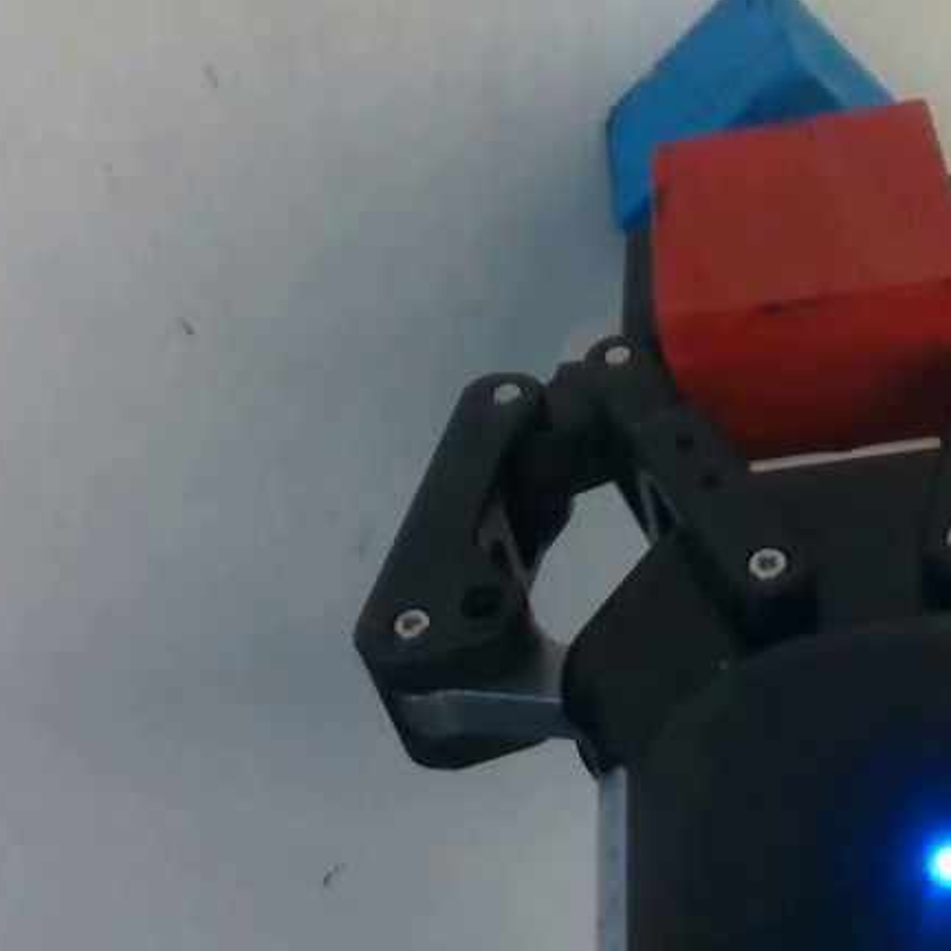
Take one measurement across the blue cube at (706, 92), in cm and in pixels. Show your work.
Actual span: about 5.3 cm
Edges: (607, 142), (828, 32)
Apparent span = sqrt((828 - 607)^2 + (142 - 32)^2) = 247 px
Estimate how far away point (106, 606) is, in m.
0.403
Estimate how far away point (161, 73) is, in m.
0.299
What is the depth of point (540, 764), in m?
0.467
